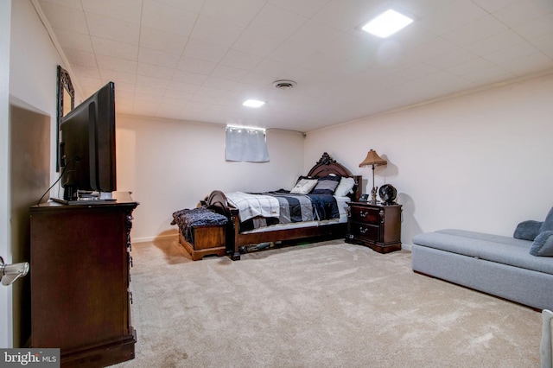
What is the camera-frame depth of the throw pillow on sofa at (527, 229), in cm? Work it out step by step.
Edge pixels: (513, 232), (539, 232)
Physical size across the view ~ 27.9 cm
Apparent size = 539 - 513 = 26 px
Focal length ~ 270 px
Distance from the camera = focal length * physical size / apparent size = 270 * 27.9 / 26 = 289.7 cm
